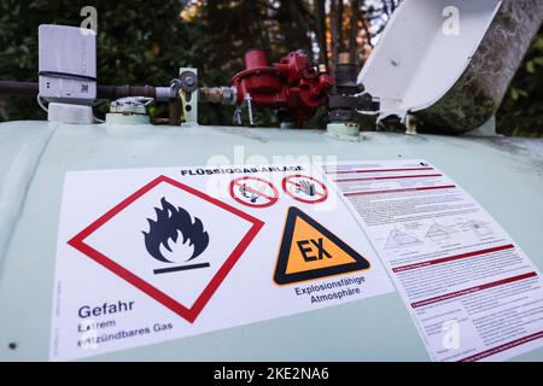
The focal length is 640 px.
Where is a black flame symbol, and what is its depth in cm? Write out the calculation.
Location: (170, 230)
Opposite edges: (142, 232), (208, 235)
Size in the image = sqrt((208 - 142)^2 + (235 - 232)^2) = 66 px
Actual size ≈ 11.5 cm
Depth = focal length * actual size / size in the image = 640 * 11.5 / 66 = 111.5 cm
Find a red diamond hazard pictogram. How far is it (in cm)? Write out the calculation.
Location: (169, 244)
Opposite edges: (68, 241), (246, 246)
Size in the image = sqrt((246 - 68)^2 + (246 - 241)^2) = 178 px
Actual size ≈ 30.8 cm
Depth = focal length * actual size / size in the image = 640 * 30.8 / 178 = 110.7 cm
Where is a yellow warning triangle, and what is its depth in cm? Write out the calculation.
Location: (313, 251)
Opposite edges: (281, 243), (368, 267)
Size in the image = sqrt((368 - 281)^2 + (267 - 243)^2) = 90 px
Actual size ≈ 16.6 cm
Depth = focal length * actual size / size in the image = 640 * 16.6 / 90 = 118.0 cm
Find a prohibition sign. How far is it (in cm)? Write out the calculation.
Location: (254, 192)
Opposite edges: (231, 187), (278, 197)
Size in the image = sqrt((278 - 231)^2 + (197 - 187)^2) = 48 px
Actual size ≈ 9.4 cm
Depth = focal length * actual size / size in the image = 640 * 9.4 / 48 = 125.3 cm
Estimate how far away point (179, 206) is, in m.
1.175
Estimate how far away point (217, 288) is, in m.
1.079
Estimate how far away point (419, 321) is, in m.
1.135
